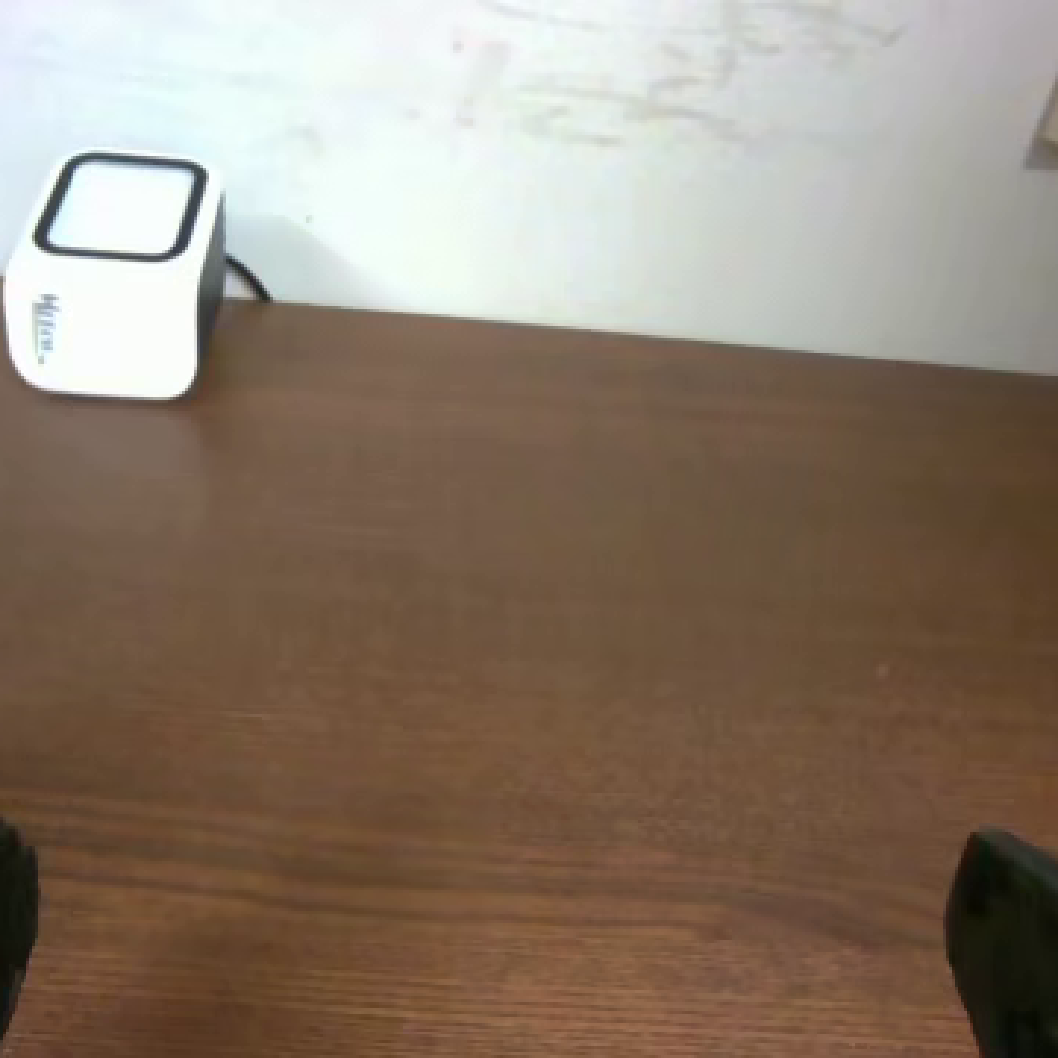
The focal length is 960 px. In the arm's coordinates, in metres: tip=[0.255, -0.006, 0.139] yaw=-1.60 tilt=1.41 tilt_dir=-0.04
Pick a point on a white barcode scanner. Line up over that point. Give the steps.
White barcode scanner: at (119, 271)
Spot straight below the gripper: below the picture
Error right in the picture ≈ -0.172 m
Error up in the picture ≈ 0.382 m
Picture right, in the arm's axes = (cos(yaw), sin(yaw)) = (cos(-1.60), sin(-1.60)) = (-0.029, -1.000)
Picture up, in the arm's axes = (-sin(yaw), cos(yaw)) = (1.000, -0.029)
Move = error right * picture right + error up * picture up = -0.172 * (-0.029, -1.000) + 0.382 * (1.000, -0.029) = (0.387, 0.161) m
New position = tip + move = (0.255, -0.006) + (0.387, 0.161) = (0.642, 0.155) m
Distance to move = sqrt(0.387^2 + 0.161^2) = 0.419 m
Lined up before moving (within 0.02 m)? 0.419 >= 0.02, so no
